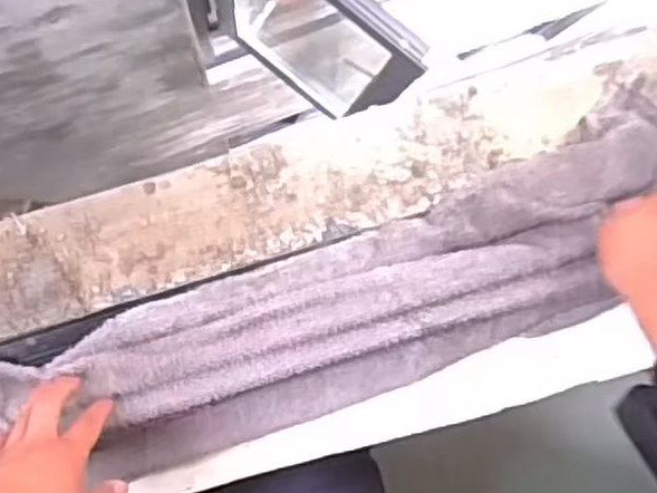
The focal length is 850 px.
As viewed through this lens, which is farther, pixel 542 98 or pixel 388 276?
pixel 542 98

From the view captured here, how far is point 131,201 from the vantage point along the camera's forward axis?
649mm

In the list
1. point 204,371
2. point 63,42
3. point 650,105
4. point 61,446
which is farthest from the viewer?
point 63,42

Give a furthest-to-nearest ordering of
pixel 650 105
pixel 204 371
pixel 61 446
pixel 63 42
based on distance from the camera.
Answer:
1. pixel 63 42
2. pixel 650 105
3. pixel 204 371
4. pixel 61 446

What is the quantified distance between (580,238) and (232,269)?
252 millimetres

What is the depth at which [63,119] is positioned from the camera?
8.424ft

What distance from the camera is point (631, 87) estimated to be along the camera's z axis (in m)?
0.672

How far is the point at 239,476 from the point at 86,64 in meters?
1.705

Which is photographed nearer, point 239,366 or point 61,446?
point 61,446

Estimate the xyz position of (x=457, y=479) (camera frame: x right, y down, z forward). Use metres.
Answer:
(0.211, 0.384, 1.419)

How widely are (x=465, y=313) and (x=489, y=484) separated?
88.5cm

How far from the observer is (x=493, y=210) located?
0.618 m

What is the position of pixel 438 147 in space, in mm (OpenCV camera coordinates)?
(83, -75, 665)

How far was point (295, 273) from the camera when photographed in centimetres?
62.0

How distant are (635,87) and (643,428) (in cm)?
27.6

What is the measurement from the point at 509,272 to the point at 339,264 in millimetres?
119

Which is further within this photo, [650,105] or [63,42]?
[63,42]

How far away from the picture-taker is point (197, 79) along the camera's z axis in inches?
114.45

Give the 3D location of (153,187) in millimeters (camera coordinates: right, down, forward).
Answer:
(-136, -45, 650)

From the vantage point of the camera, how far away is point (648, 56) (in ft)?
2.221

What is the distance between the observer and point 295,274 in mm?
620

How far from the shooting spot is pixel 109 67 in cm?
221.7

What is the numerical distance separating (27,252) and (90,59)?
159.4cm
